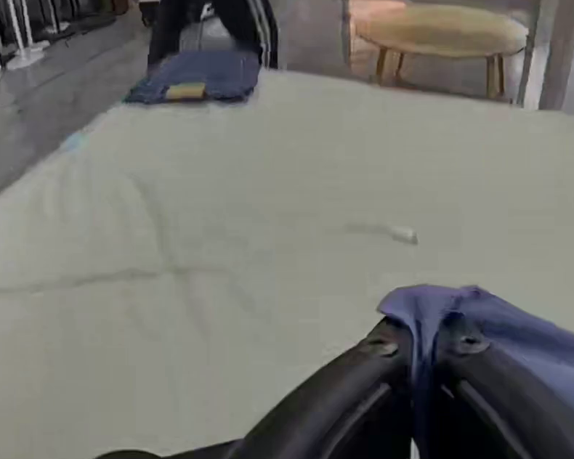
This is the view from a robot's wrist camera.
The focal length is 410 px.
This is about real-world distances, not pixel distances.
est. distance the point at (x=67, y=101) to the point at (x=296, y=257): 274 centimetres
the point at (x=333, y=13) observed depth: 162 centimetres
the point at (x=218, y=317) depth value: 45 centimetres
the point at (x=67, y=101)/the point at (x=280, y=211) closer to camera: The point at (x=280, y=211)
